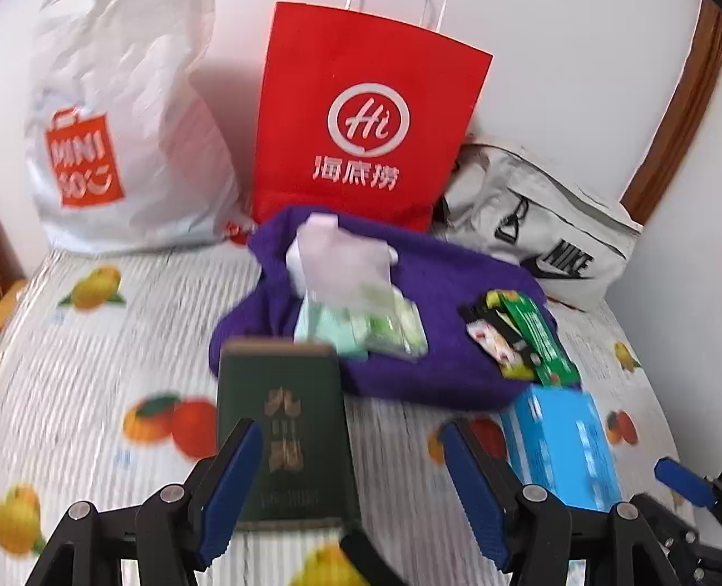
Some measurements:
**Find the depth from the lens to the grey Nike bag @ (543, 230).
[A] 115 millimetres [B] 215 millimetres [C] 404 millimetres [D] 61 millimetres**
C

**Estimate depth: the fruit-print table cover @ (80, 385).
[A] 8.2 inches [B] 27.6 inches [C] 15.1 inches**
A

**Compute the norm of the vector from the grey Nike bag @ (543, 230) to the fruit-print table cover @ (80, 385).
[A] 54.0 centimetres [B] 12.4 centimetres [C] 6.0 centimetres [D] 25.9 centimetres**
A

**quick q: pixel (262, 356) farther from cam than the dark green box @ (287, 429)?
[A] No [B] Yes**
B

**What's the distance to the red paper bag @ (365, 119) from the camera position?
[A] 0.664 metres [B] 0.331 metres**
B

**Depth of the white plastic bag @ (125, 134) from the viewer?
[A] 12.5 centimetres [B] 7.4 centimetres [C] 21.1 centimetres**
C

